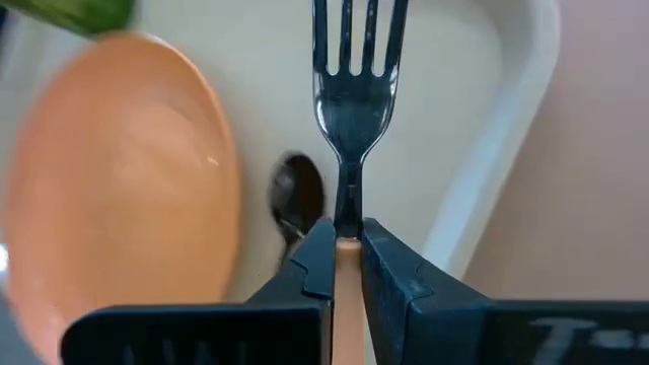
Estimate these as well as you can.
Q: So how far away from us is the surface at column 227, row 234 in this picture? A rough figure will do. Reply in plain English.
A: Approximately 0.22 meters.
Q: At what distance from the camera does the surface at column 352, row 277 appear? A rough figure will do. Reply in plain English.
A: 0.09 meters, roughly.
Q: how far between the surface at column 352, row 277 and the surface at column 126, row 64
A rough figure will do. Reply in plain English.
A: roughly 0.26 meters
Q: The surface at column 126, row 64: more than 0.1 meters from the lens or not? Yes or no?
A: Yes
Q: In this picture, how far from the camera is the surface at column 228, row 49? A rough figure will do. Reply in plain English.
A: The camera is 0.25 meters from the surface at column 228, row 49.
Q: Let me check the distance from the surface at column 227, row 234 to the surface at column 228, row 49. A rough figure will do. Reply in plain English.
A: Around 0.14 meters.
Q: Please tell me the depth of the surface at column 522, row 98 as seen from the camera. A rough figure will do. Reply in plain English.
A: About 0.16 meters.
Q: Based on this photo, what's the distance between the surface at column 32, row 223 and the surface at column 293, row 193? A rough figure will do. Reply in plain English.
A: Somewhere around 0.24 meters.
